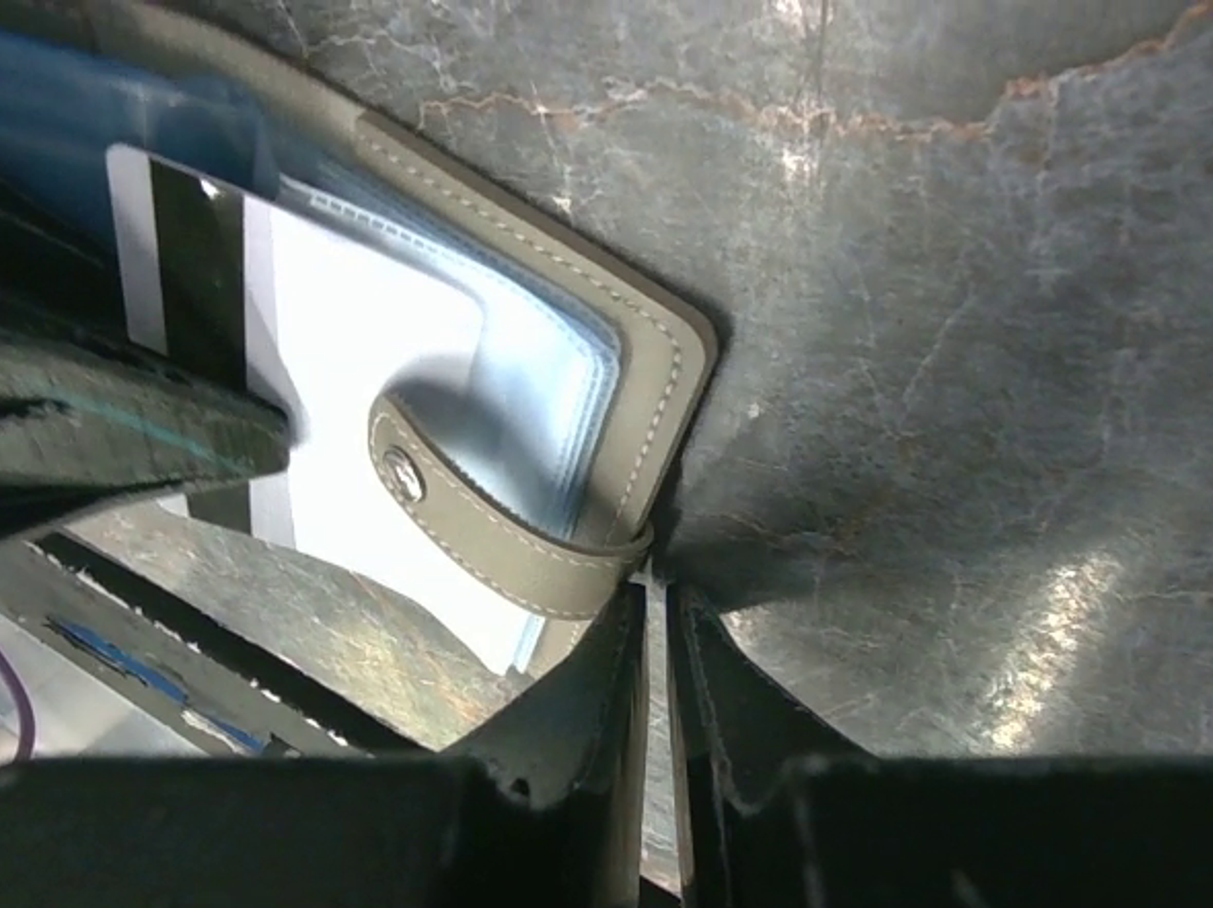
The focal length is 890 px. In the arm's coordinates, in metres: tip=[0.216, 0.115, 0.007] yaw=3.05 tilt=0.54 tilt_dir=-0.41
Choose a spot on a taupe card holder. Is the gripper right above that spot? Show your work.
Taupe card holder: pixel (552, 574)
Where the gripper would land: (668, 586)
Gap right in the image ≈ -0.013 m
Gap up in the image ≈ 0.011 m
Image right, in the arm's axes = (cos(yaw), sin(yaw)) = (cos(3.05), sin(3.05)) = (-0.996, 0.091)
Image up, in the arm's axes = (-sin(yaw), cos(yaw)) = (-0.091, -0.996)
Move = gap right × image right + gap up × image up = -0.013 × (-0.996, 0.091) + 0.011 × (-0.091, -0.996) = (0.012, -0.012) m
Goal = tip + move = (0.216, 0.115) + (0.012, -0.012) = (0.228, 0.103) m
Distance to move = √(0.012² + (-0.012)²) = 0.017 m
Lined up (within 0.02 m)? 0.017 < 0.02, so yes
